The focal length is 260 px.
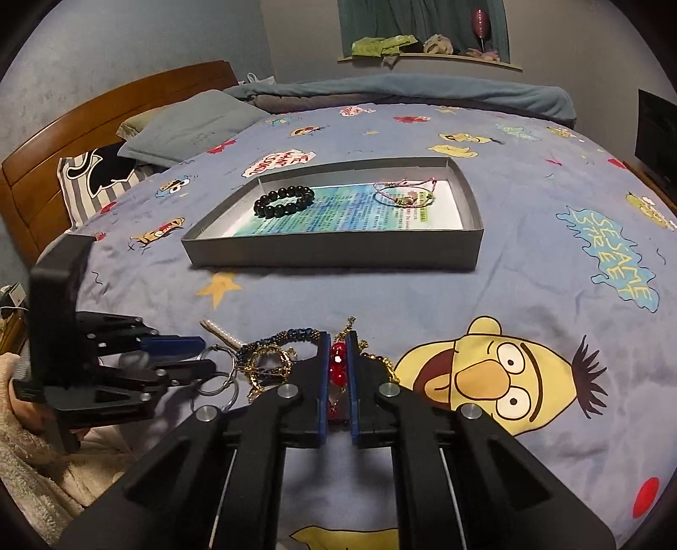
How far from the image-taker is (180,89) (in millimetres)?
1049

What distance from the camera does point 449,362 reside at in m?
0.14

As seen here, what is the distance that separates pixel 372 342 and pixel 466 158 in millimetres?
394

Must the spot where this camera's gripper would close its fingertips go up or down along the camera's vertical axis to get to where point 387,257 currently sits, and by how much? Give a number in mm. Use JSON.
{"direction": "up", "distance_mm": 52}

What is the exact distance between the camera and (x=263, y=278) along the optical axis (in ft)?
0.76

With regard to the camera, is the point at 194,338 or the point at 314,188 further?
the point at 314,188

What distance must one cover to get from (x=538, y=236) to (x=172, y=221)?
55.2cm

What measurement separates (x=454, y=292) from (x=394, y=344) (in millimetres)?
57

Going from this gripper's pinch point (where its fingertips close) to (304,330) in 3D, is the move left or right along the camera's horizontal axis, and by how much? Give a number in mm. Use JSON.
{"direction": "left", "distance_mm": 23}

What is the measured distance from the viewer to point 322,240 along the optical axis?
19.9cm

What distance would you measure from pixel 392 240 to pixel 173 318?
0.22m

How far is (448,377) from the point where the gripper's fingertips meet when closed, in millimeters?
70

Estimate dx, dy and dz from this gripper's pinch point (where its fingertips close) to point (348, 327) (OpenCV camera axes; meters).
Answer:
(0.008, -0.002, 0.046)

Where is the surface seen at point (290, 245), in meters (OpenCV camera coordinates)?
(-0.037, -0.026, 0.212)

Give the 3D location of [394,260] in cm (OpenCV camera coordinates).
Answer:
(4.5, -1.3, 19.6)

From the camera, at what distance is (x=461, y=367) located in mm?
137

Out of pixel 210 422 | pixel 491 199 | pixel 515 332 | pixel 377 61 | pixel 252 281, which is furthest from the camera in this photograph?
pixel 377 61

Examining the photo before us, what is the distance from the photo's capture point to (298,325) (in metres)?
0.19

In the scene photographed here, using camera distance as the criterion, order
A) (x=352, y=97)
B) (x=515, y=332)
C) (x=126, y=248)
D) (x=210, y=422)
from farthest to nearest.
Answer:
(x=352, y=97)
(x=126, y=248)
(x=515, y=332)
(x=210, y=422)

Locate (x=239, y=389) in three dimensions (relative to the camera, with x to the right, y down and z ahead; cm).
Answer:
(-7.1, 8.4, 17.2)

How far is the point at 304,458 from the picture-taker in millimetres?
127

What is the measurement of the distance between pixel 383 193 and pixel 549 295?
227 mm

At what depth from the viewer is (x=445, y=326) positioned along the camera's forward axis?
15.7cm

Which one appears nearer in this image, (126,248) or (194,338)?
(194,338)

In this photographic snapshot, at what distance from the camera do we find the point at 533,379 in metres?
0.12

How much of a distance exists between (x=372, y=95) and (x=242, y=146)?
699 millimetres
